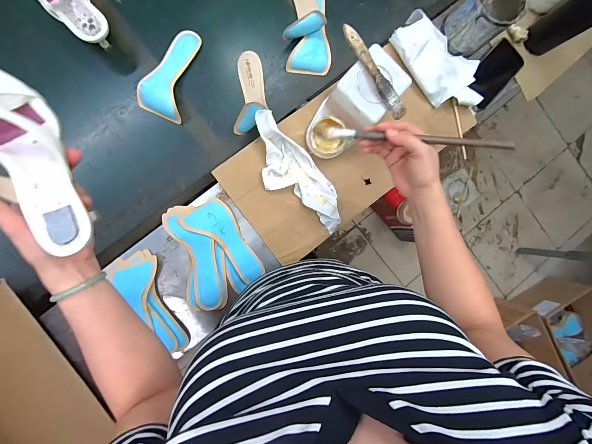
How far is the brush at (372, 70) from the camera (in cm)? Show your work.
Opposite edges: (346, 23), (402, 117)
Physical span parallel to the image plane ~ 18.5 cm
Apparent span = sqrt((402 - 346)**2 + (117 - 23)**2) = 109 px
Focal length ~ 290 px
Distance from the camera = focal length * physical span / apparent span = 290 * 18.5 / 109 = 49.2 cm
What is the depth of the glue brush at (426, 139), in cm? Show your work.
Opposite edges: (314, 131), (513, 149)
Physical span parallel to the image plane ~ 28.4 cm
Apparent span = sqrt((513 - 314)**2 + (149 - 131)**2) = 200 px
Distance from the camera = focal length * physical span / apparent span = 290 * 28.4 / 200 = 41.2 cm
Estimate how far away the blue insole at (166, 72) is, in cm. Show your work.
Opposite edges: (189, 30), (166, 119)
Physical span parallel to the image plane ~ 18.5 cm
Apparent span = sqrt((189 - 166)**2 + (119 - 30)**2) = 92 px
Distance from the camera = focal length * physical span / apparent span = 290 * 18.5 / 92 = 58.3 cm
